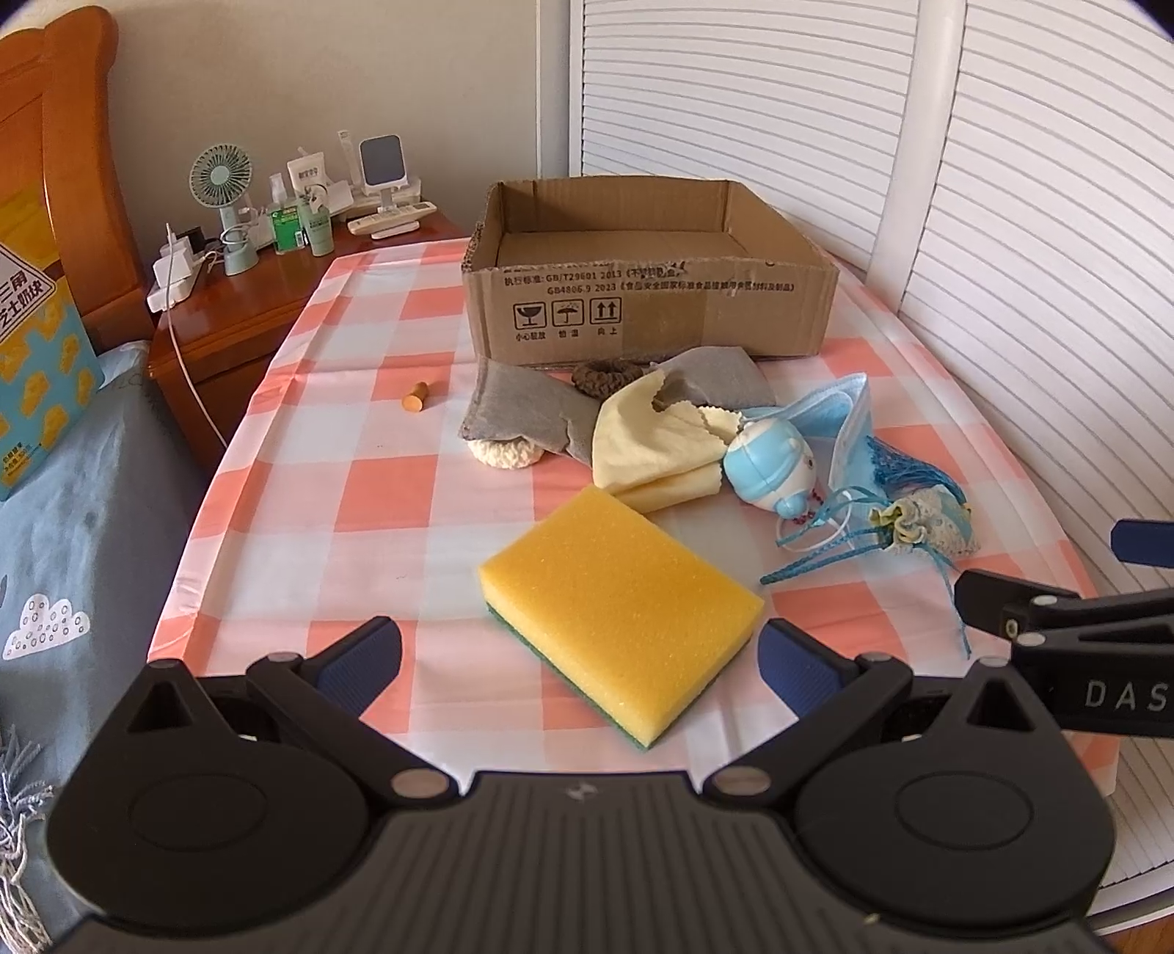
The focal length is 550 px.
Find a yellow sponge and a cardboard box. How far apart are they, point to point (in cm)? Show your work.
Yellow sponge: pixel (633, 617), depth ~ 20.2 cm
Cardboard box: pixel (588, 266), depth ~ 30.9 cm
Difference across the image ~ 18.2 cm
Depth difference = 30.9 - 20.2 = 10.7 cm
Distance = sqrt(difference across the image**2 + depth difference**2) = sqrt(18.2**2 + 10.7**2) = 21.1 cm
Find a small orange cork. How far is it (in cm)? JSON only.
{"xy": [413, 402], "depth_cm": 33.6}
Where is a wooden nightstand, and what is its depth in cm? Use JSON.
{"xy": [230, 329], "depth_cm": 54.7}
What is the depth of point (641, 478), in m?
0.264
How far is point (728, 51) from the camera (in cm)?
53.4
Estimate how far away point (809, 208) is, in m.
0.567
